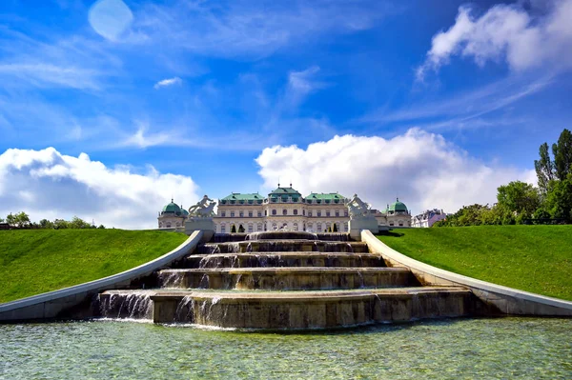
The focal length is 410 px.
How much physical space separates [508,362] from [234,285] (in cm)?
1112

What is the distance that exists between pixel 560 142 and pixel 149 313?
244 feet

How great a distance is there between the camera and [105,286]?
17172 millimetres

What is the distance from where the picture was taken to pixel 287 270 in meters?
16.9

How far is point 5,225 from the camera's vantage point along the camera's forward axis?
3644 cm

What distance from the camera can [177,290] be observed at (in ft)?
49.8

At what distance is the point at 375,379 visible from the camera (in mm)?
7219

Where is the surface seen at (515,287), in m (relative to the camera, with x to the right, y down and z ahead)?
(9.96, 4.22, 17.80)

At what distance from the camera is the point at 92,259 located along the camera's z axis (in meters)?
22.1

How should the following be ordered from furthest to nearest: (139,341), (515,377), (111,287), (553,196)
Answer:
(553,196)
(111,287)
(139,341)
(515,377)

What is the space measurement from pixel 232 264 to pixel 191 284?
257cm

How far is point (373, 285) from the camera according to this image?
711 inches

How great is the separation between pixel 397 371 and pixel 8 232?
91.8 ft

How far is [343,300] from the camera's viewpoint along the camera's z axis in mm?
12586

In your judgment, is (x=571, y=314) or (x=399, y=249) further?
(x=399, y=249)

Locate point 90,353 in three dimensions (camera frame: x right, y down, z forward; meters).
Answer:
(-4.47, 3.75, 9.36)

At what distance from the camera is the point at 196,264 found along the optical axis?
22.0 m

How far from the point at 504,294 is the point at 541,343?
18.5 ft

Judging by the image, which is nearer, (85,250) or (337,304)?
(337,304)

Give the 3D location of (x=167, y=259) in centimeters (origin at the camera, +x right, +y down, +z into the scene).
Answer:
(-620, 364, 2141)

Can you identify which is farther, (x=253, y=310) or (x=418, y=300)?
(x=418, y=300)

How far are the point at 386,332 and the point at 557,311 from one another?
7.51 meters

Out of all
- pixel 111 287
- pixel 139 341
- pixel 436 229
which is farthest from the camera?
pixel 436 229
